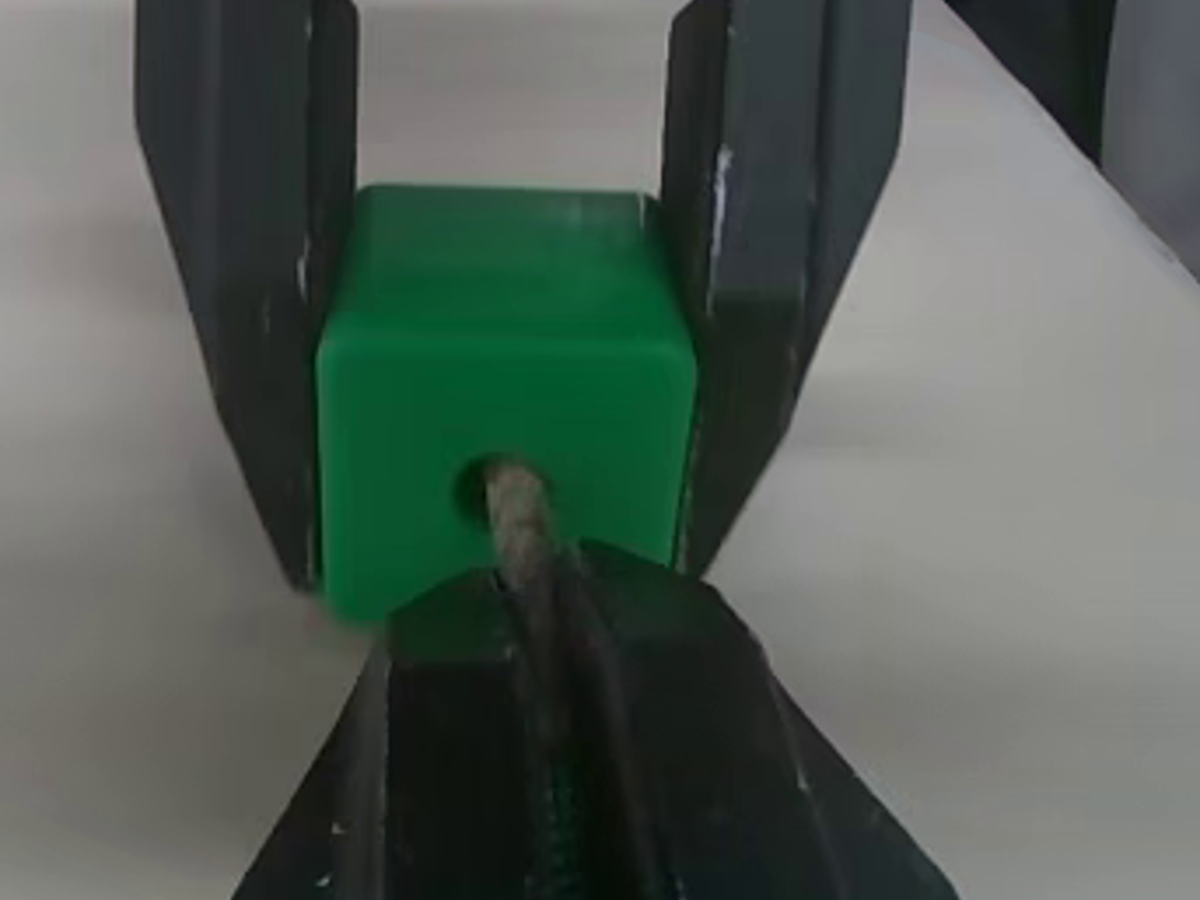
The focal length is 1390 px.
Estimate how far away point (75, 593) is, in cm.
12.5
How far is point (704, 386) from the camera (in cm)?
10.6
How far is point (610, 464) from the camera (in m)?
0.104
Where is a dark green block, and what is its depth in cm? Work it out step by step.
Location: (512, 439)
Edge pixels: (316, 404), (694, 404)
Size in pixels = 694 − 316 = 378 px
Physical size ≈ 2.8 cm
Depth = focal length × physical size / size in pixels = 1390 × 2.8 / 378 = 10.3 cm
